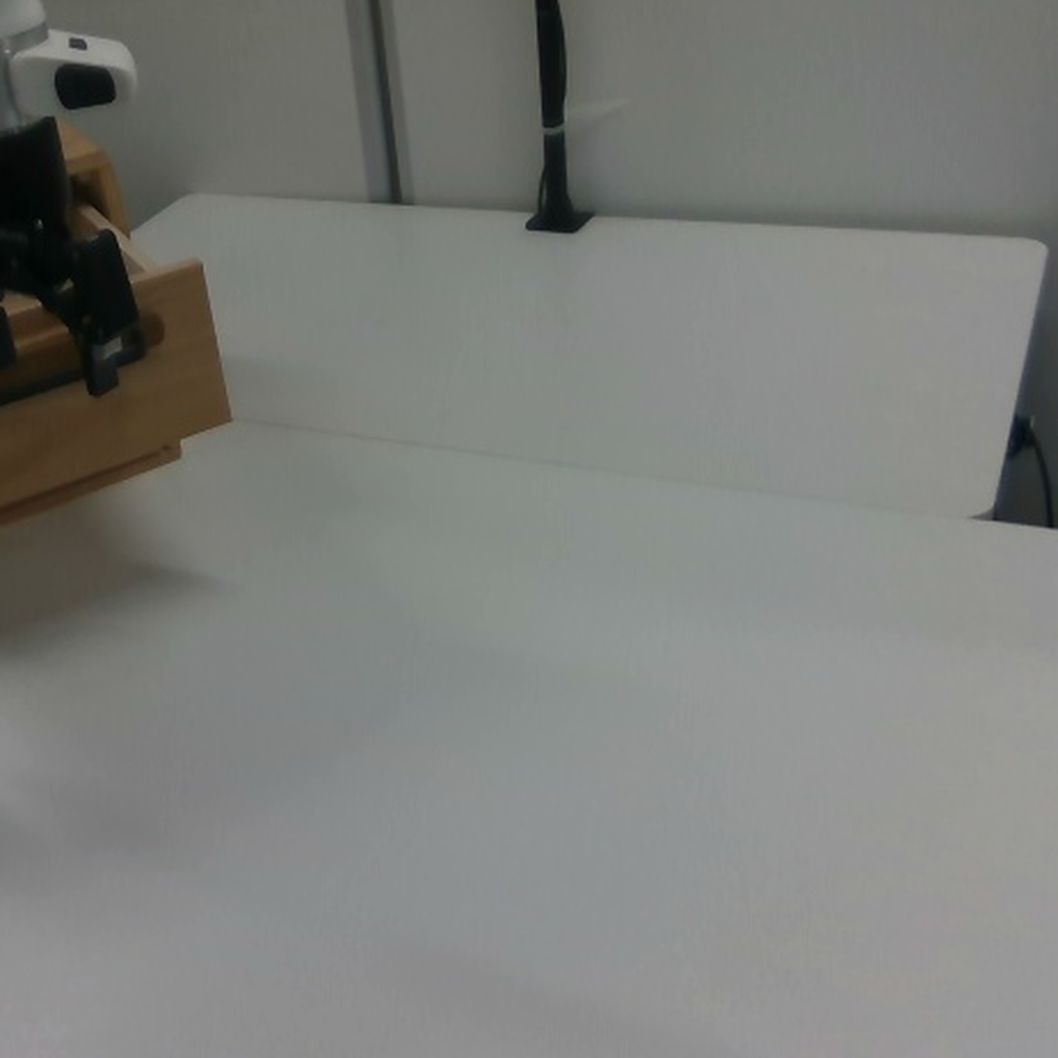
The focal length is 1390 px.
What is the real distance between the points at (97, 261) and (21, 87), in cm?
10.3
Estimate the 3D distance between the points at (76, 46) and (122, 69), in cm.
3.2
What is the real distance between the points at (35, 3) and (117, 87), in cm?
6.2
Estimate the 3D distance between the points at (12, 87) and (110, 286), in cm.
12.2
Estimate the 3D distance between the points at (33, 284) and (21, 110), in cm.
10.5
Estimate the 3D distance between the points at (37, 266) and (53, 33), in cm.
13.3
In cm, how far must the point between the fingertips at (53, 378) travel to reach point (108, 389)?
4.8
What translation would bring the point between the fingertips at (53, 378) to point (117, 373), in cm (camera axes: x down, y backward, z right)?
0.0, 3.2, 4.7
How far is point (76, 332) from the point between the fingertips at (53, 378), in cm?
6.6
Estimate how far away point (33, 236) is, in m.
0.81
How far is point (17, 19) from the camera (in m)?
0.75
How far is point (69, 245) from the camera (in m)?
0.81
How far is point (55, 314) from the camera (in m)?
0.83
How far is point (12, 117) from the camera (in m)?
0.76
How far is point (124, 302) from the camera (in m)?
0.83
